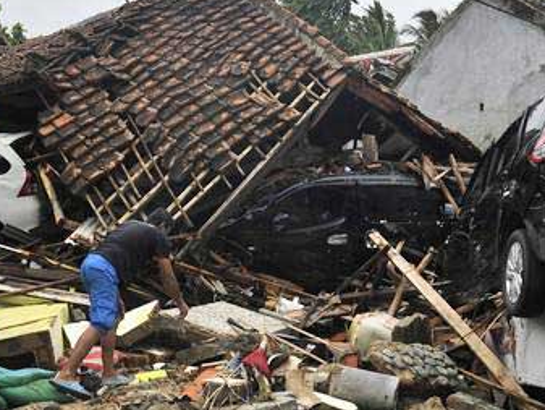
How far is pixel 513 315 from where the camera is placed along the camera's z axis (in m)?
5.53

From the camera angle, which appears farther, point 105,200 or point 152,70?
point 152,70

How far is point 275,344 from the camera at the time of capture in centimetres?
700

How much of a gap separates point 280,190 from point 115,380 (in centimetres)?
461

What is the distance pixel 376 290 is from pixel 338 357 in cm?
221

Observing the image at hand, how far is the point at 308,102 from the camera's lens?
37.8 ft

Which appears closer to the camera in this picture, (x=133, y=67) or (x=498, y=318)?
(x=498, y=318)

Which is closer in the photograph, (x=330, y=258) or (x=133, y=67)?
(x=330, y=258)

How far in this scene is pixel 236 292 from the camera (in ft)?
31.3

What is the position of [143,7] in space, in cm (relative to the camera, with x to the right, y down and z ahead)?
(-243, -371, 1437)

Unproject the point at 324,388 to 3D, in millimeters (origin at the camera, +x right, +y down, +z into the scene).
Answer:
(395, 1391, 5760)

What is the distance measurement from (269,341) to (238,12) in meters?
9.09

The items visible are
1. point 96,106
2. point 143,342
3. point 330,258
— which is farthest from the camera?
point 96,106

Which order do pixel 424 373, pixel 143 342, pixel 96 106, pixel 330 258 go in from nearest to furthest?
pixel 424 373 < pixel 143 342 < pixel 330 258 < pixel 96 106

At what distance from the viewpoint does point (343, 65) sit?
1180 cm

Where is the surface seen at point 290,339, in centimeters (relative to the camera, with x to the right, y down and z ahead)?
(18, 131, 743)

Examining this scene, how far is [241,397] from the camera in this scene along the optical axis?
5.66 m

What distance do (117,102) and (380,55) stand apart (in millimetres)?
15205

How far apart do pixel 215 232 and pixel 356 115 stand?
387 cm

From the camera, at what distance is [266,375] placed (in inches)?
237

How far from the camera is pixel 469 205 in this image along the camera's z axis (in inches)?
310

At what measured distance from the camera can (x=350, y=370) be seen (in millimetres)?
5679

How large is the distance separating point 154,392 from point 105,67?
7.79 m
